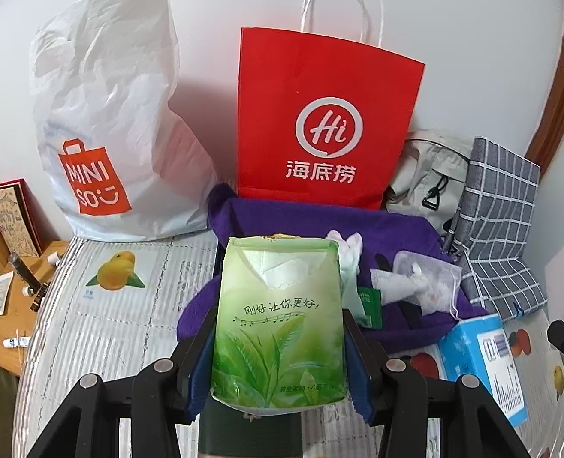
(1) Judging from the image, how far is the green tissue pack at (x=278, y=322) from the dark green box at (x=249, y=438)? Round it.
Solution: About 13 cm.
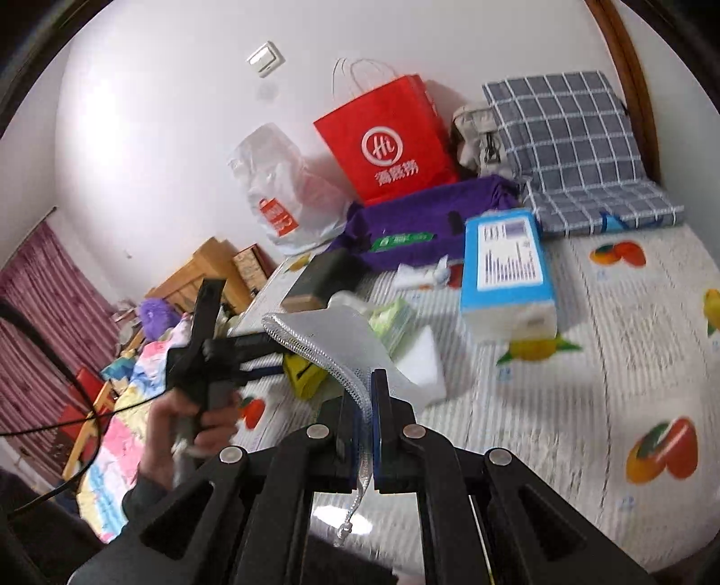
(2) Judging from the image, how far is the spot at pixel (x=306, y=103) from the spot at pixel (x=289, y=83)? Round it.
Solution: About 8 cm.
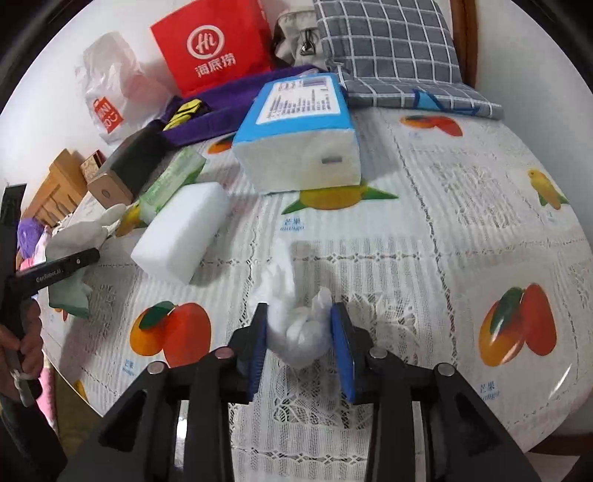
(3) Judging from the image, how far is the spot at pixel (x=454, y=190) from the white sponge block at (x=182, y=233)? Round it.
Solution: About 21 cm.
